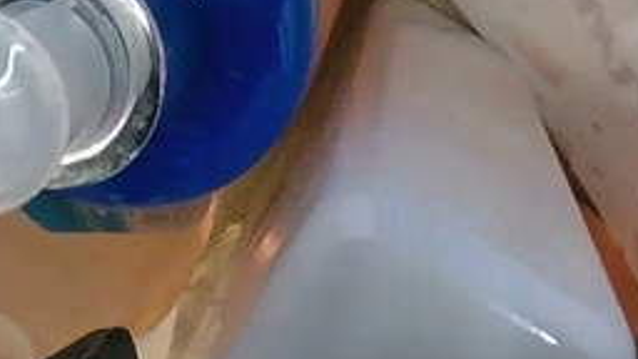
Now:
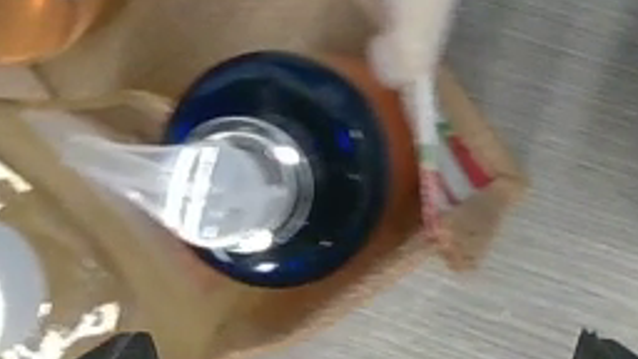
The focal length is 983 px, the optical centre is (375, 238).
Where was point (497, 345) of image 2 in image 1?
out of view
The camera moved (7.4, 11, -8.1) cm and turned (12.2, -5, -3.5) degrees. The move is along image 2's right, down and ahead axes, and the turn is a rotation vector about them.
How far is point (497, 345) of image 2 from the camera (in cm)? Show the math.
Match in image 1: out of view, so can't triangulate
Depth ≈ 36.4 cm
